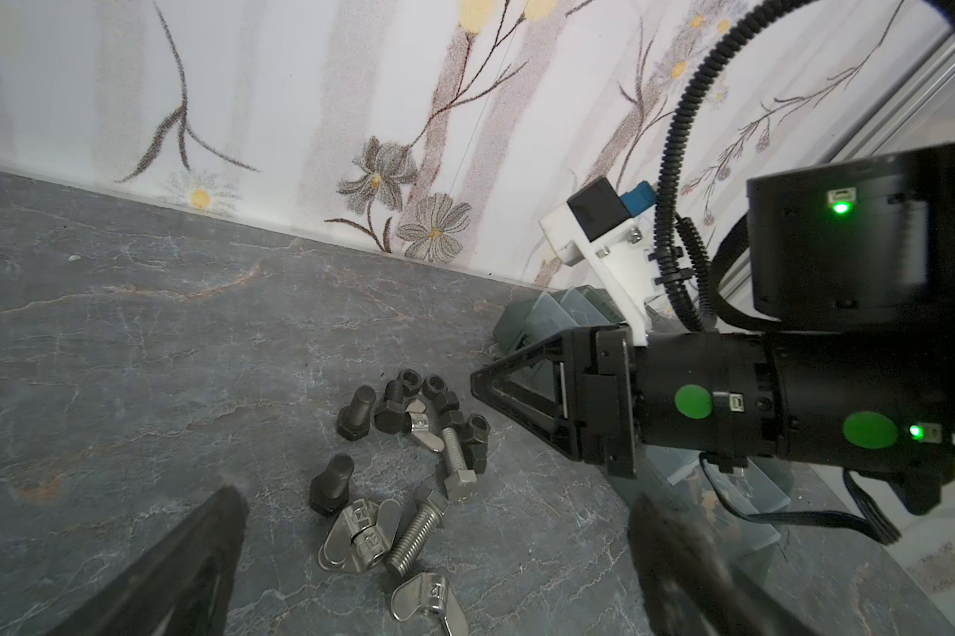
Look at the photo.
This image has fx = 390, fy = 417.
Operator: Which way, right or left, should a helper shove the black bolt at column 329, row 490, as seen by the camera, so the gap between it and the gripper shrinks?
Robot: right
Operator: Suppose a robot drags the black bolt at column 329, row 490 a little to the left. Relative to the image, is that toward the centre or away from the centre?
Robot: away from the centre
